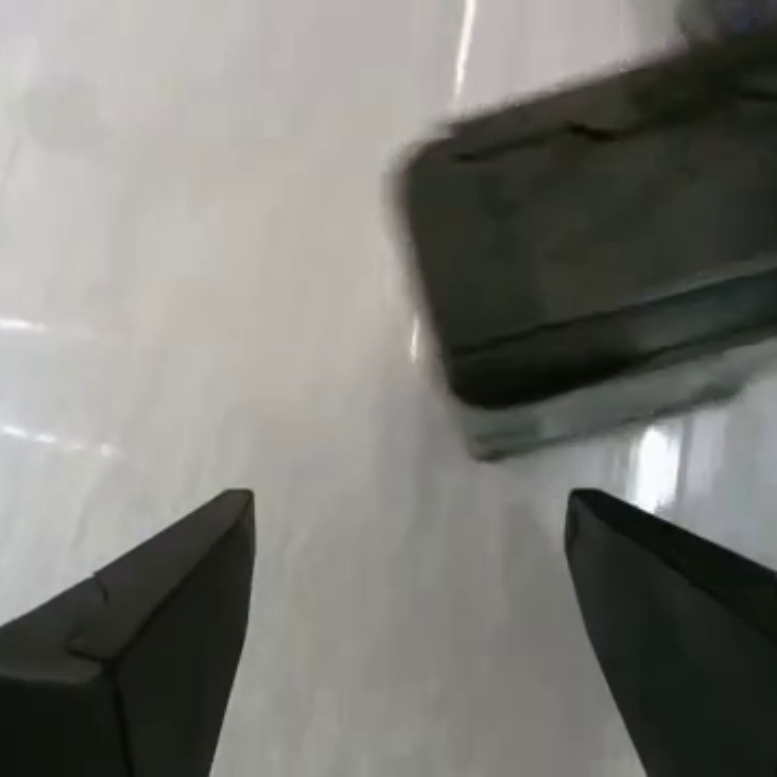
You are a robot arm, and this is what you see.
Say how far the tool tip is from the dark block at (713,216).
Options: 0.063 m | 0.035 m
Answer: 0.063 m
